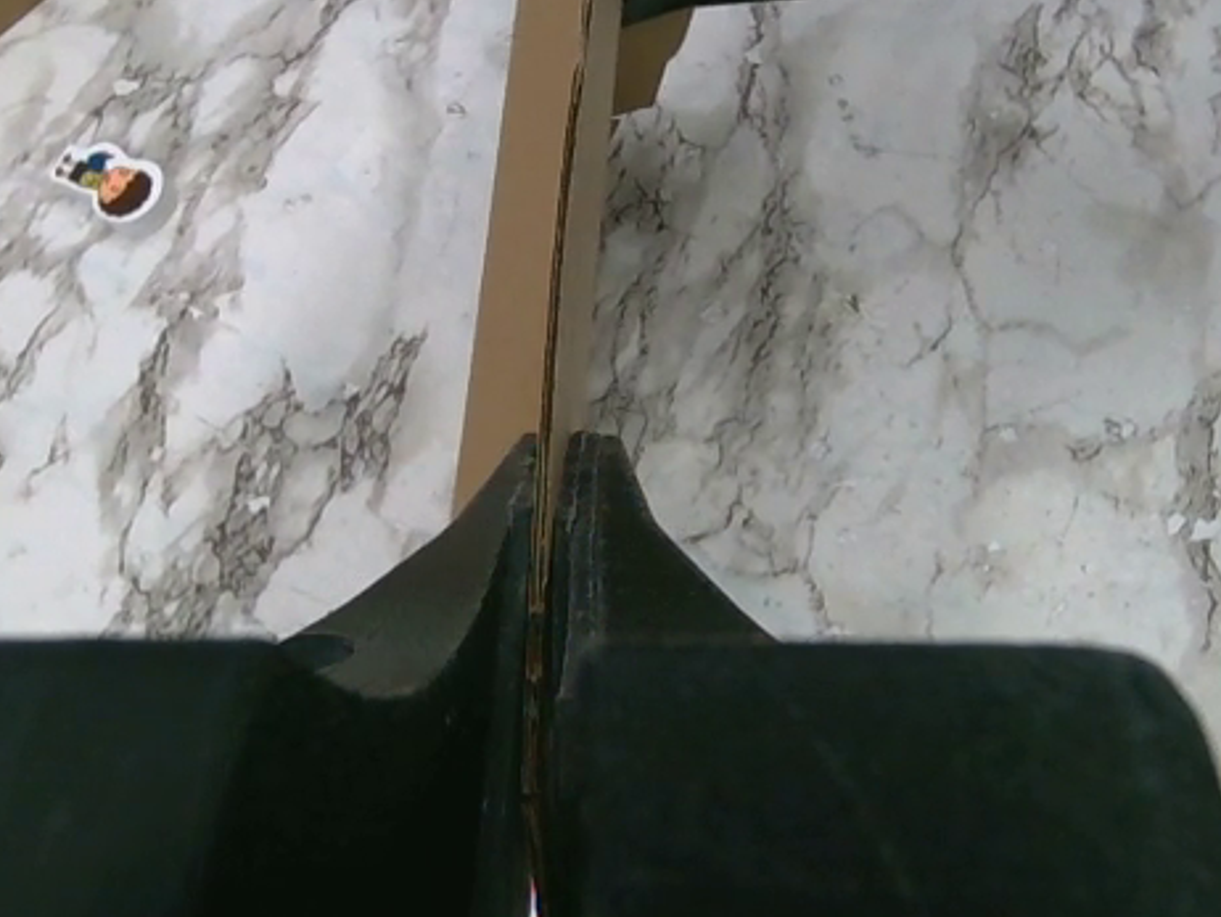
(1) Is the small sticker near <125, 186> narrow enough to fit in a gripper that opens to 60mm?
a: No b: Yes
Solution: b
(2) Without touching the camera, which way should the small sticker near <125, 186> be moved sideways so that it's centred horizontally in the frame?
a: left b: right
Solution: b
